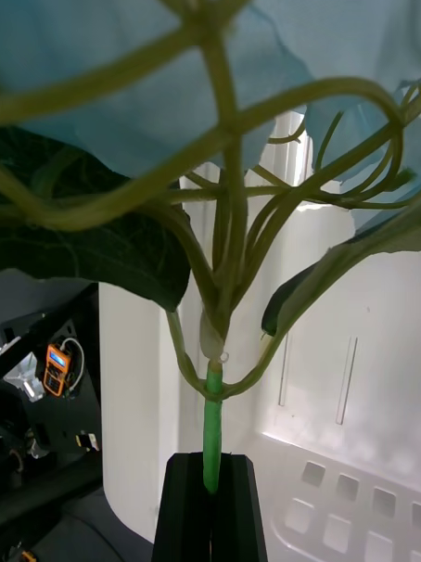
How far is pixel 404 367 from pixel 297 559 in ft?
0.462

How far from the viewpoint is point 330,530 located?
0.234 meters

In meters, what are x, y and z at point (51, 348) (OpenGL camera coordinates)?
(-0.560, -0.237, -1.276)

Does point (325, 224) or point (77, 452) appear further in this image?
point (77, 452)

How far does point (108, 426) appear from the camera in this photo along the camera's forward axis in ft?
1.398

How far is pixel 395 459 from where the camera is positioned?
265 mm

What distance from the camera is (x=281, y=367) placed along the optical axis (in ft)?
0.967

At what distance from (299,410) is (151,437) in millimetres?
182

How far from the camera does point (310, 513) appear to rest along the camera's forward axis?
24.5 centimetres

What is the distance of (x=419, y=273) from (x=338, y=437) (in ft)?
0.465

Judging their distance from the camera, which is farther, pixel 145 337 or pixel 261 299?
pixel 145 337

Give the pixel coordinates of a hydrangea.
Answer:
(215, 97)

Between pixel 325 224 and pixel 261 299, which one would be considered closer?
pixel 325 224

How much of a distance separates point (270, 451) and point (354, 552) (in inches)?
3.58

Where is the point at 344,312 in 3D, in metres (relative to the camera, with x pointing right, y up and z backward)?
(0.097, -0.023, -0.262)

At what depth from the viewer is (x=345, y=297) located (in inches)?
10.21

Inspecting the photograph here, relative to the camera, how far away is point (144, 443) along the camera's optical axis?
40.3cm

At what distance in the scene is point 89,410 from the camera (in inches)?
52.53
